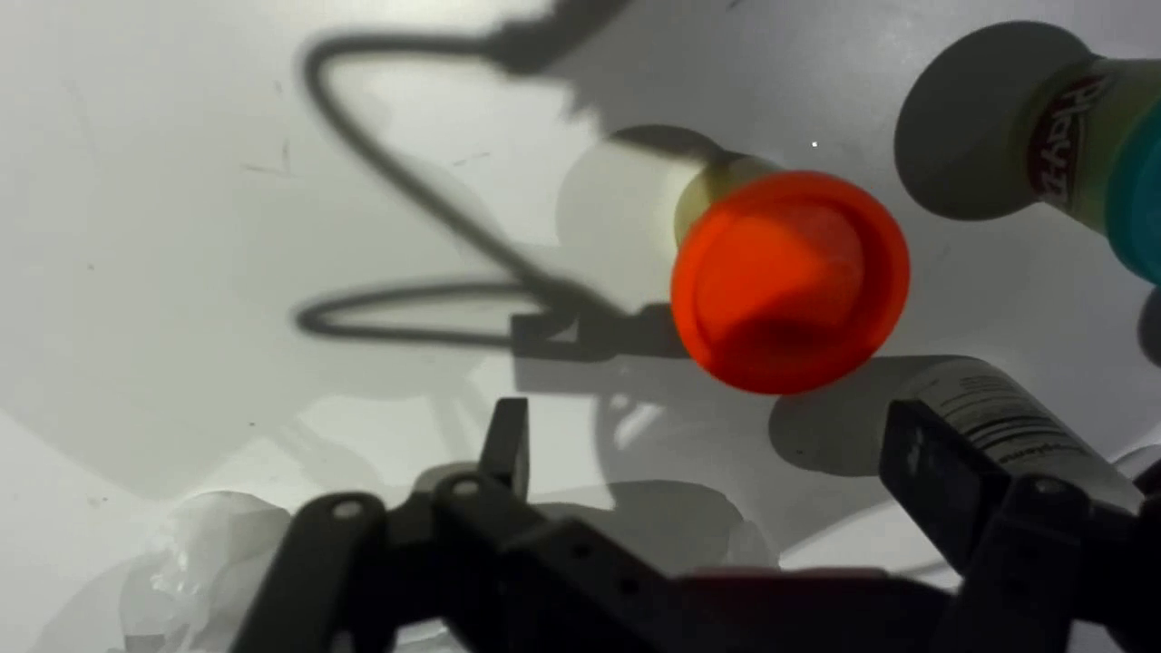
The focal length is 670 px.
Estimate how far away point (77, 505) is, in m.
0.242
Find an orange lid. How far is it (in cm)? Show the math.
Pixel: (792, 270)
Edges: (681, 337), (898, 228)
Size in the image = √((898 − 681)² + (337 − 228)²) = 243 px
Actual size ≈ 5.4 cm
Depth = focal length × actual size / size in the image = 670 × 5.4 / 243 = 14.9 cm
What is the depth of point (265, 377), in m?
0.218
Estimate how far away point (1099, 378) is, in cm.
22.0
